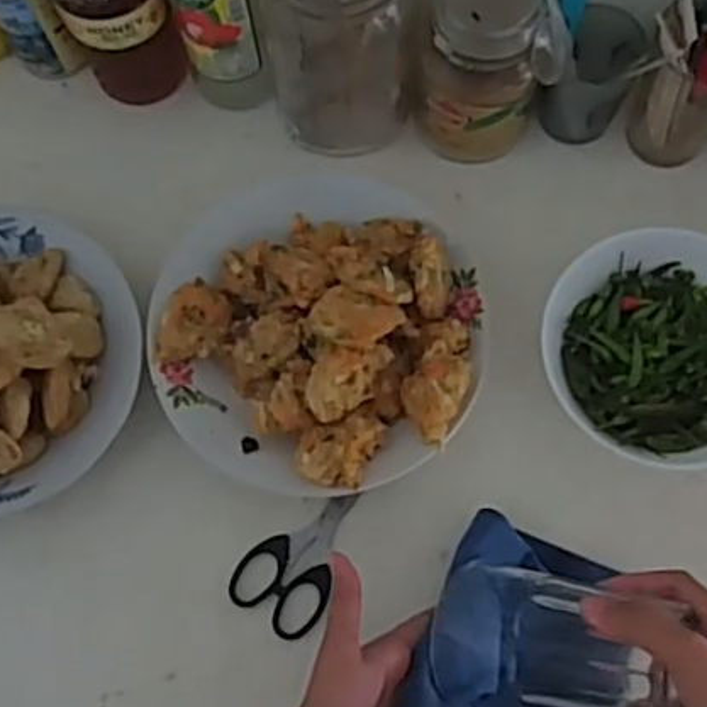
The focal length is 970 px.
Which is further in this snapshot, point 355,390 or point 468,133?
point 468,133

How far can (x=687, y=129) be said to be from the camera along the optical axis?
2.026ft

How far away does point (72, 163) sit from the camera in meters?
0.699

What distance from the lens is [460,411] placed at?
1.824 ft

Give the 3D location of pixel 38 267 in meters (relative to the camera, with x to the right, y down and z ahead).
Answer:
(-0.199, -0.054, 0.609)

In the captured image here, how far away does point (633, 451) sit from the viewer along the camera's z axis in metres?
0.552

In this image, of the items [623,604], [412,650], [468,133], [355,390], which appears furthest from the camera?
[468,133]

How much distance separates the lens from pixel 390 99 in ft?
2.048

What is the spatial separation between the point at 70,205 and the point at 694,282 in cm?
43.5

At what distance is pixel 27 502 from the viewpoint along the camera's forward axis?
57.2 cm

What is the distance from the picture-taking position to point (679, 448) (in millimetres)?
567

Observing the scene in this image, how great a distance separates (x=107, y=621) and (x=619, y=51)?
0.479 metres

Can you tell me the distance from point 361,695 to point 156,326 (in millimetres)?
251

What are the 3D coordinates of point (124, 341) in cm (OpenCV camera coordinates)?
(-14.1, -0.7, 59.0)

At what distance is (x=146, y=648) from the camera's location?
565 mm

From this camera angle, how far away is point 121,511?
22.75 inches

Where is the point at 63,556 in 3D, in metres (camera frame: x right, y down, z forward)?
(-0.176, 0.124, 0.576)

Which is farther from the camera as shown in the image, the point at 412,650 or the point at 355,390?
the point at 355,390

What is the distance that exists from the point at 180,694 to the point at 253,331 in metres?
0.219

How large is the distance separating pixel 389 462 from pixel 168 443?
133mm

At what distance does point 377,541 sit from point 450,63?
290 millimetres

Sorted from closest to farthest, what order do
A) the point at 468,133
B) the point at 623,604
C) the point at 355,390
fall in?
the point at 623,604
the point at 355,390
the point at 468,133

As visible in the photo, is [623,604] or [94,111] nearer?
[623,604]
